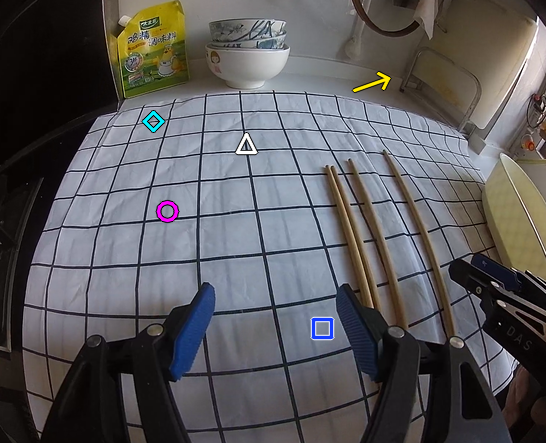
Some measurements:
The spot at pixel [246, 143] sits 22.8 cm from the camera.
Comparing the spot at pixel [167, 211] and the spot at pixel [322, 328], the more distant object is the spot at pixel [167, 211].
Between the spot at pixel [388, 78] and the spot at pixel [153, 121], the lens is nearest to the spot at pixel [153, 121].
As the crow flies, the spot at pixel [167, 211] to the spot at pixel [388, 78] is 59.7 cm.
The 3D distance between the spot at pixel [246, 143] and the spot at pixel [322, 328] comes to 19.2 cm.
